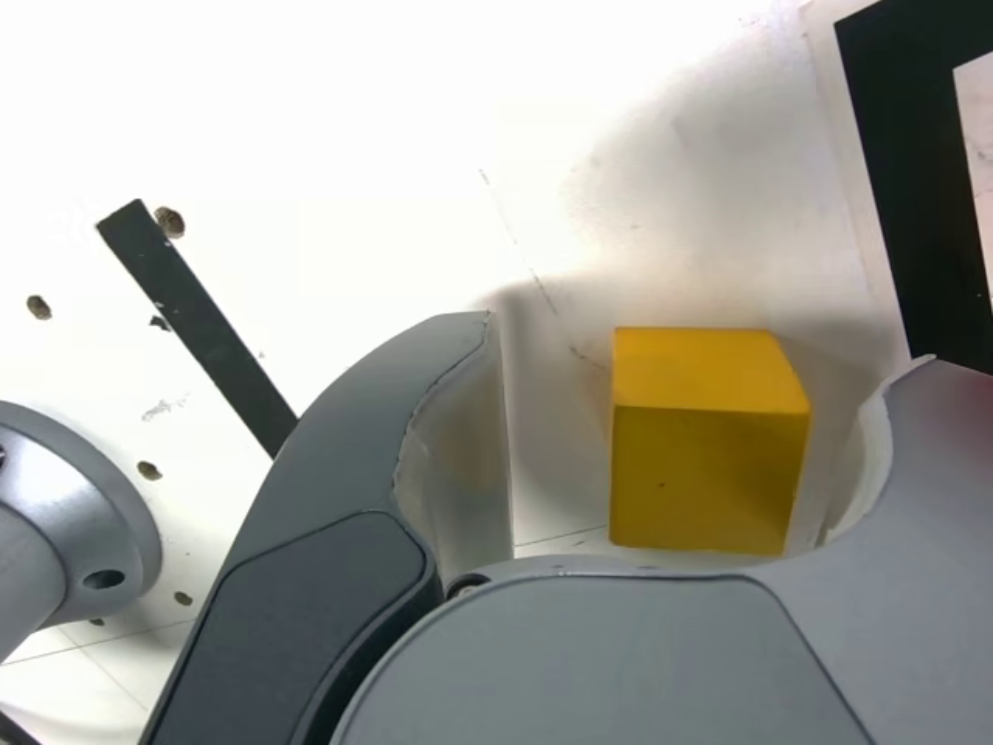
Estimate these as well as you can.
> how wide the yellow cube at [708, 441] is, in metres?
0.039 m
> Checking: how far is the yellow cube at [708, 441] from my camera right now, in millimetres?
127 mm
